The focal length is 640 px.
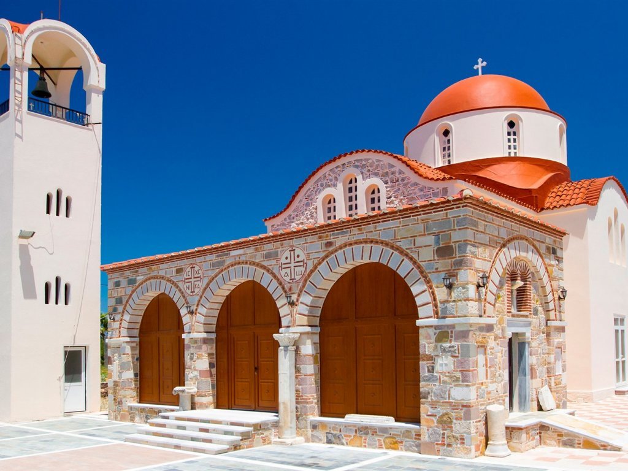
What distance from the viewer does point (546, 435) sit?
912cm

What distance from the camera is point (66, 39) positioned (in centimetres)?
1631

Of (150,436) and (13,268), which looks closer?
(150,436)

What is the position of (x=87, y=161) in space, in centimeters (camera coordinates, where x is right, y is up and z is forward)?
(-575, 188, 1622)

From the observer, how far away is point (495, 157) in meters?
16.2

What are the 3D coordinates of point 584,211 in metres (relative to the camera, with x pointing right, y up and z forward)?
(6.04, 0.53, 14.25)

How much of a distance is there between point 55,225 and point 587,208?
12.4m

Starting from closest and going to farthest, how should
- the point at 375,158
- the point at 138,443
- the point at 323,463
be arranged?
the point at 323,463
the point at 138,443
the point at 375,158

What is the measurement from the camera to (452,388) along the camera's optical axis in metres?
8.52

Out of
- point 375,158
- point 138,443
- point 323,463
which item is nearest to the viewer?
point 323,463

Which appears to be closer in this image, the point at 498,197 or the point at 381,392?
the point at 381,392

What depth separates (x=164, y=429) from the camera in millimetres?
11086

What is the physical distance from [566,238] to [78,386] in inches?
473

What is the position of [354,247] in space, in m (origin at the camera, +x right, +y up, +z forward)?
(0.63, -0.19, 9.94)

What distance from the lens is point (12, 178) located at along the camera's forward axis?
48.2 ft

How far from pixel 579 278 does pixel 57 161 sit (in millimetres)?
12484

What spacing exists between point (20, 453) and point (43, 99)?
936 cm

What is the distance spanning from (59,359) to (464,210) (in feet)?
35.5

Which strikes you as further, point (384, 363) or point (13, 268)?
point (13, 268)

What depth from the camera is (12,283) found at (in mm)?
14398

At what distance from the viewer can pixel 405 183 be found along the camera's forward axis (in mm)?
13891

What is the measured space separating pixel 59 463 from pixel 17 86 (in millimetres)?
9401

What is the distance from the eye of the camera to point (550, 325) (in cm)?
1078
